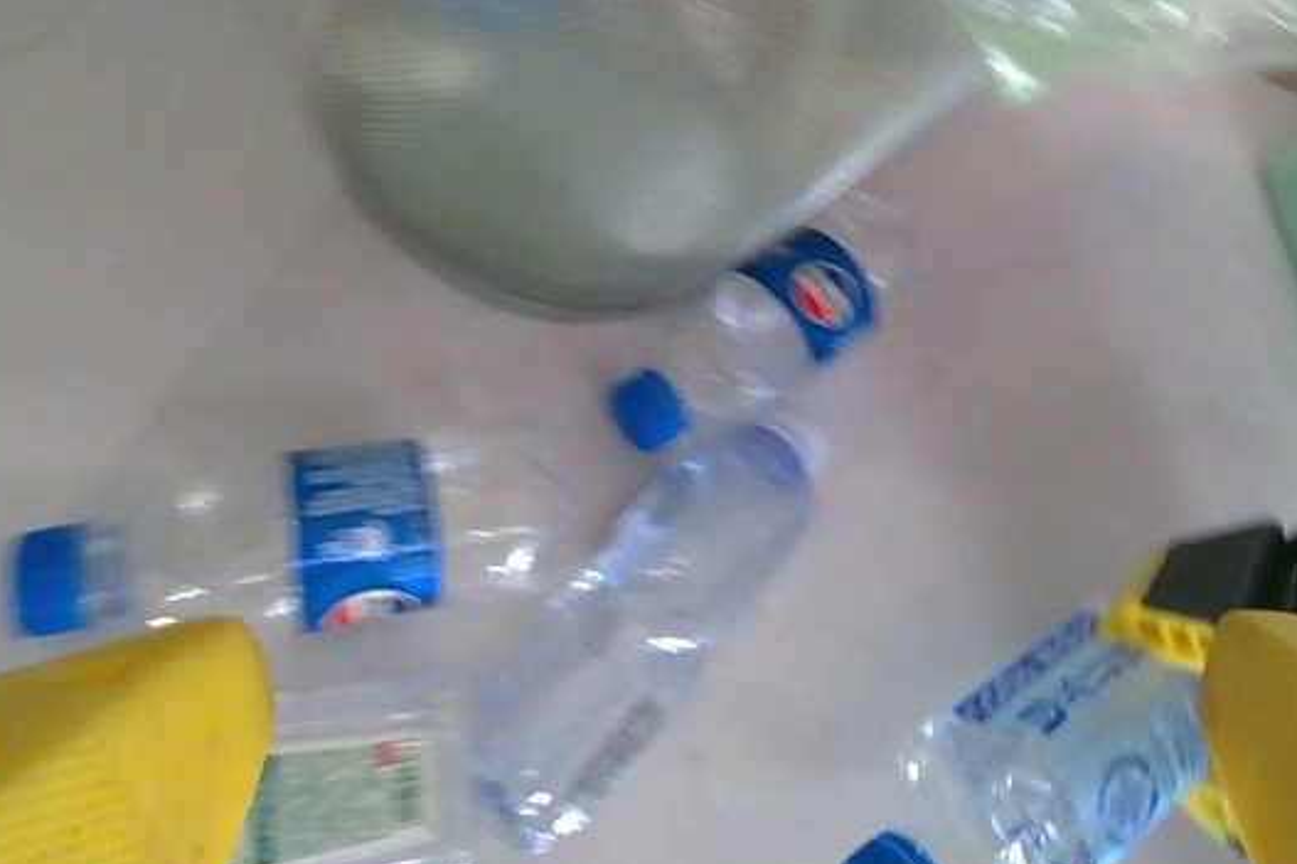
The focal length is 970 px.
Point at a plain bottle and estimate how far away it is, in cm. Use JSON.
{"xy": [646, 631], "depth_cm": 36.4}
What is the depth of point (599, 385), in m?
0.397
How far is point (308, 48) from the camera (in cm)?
39.8
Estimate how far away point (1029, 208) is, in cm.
55.3
